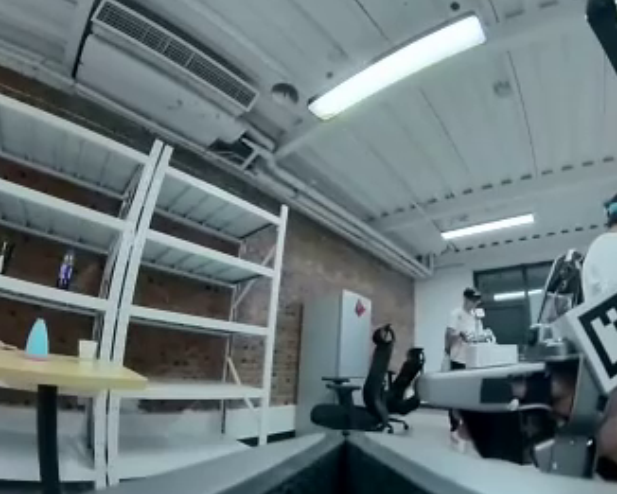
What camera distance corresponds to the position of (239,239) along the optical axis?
265.8cm

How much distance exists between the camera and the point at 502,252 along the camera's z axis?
428.5 centimetres

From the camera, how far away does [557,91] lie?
1709mm

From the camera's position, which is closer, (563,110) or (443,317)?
(563,110)

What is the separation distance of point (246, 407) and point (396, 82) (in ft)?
8.997

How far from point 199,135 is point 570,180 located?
147.18 inches

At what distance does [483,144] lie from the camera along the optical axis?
2476 millimetres

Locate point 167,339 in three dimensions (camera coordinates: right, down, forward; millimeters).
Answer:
(-1097, 677, 2040)

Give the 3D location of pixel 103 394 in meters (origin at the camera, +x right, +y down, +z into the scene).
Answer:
(-1.020, 0.665, 1.139)

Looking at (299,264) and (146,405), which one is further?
(299,264)

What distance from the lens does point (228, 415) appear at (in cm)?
210.5

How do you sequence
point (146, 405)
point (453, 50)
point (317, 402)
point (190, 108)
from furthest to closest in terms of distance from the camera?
1. point (317, 402)
2. point (190, 108)
3. point (146, 405)
4. point (453, 50)

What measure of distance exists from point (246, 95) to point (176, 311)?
171.7cm

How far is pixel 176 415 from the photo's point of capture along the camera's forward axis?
1.871 meters

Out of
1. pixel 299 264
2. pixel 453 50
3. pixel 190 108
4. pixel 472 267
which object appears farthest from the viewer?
pixel 472 267

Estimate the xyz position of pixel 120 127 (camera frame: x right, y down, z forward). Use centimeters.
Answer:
(-153.0, -99.7, 213.3)

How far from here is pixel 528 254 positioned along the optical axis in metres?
3.954

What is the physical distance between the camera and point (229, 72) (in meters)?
1.949

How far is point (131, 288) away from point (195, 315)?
3.017 feet

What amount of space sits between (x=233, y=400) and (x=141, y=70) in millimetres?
2598

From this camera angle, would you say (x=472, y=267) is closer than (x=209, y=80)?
No

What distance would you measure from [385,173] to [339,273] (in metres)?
1.377

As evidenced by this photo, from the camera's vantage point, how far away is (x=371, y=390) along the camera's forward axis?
202.6cm
